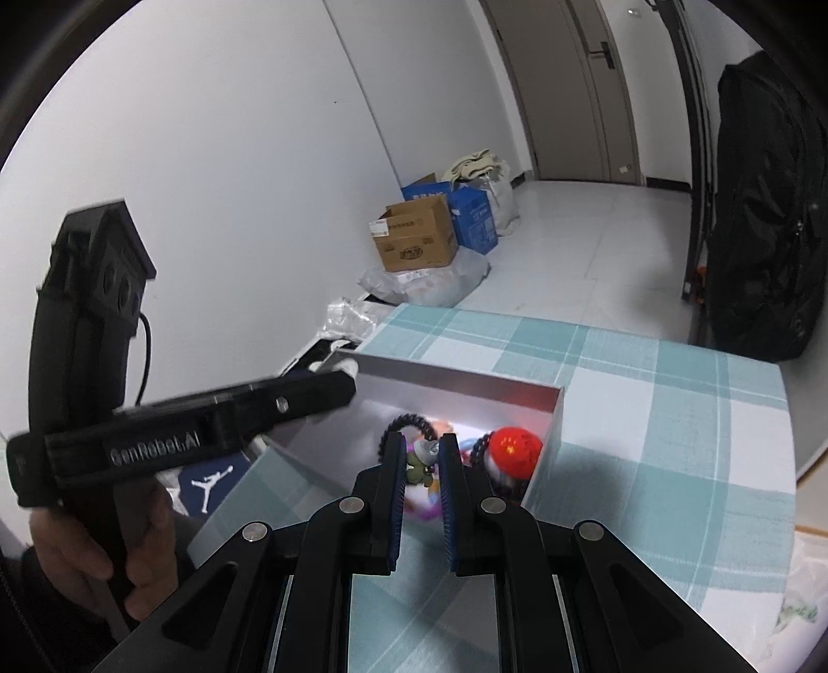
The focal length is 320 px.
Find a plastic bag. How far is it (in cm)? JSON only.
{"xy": [444, 286], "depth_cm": 106.7}
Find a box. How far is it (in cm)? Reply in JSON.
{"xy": [415, 232], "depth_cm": 104.8}
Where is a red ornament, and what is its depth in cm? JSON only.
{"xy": [513, 447], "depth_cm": 18.9}
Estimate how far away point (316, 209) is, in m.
0.970
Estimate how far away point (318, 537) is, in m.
0.063
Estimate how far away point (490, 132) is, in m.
1.676
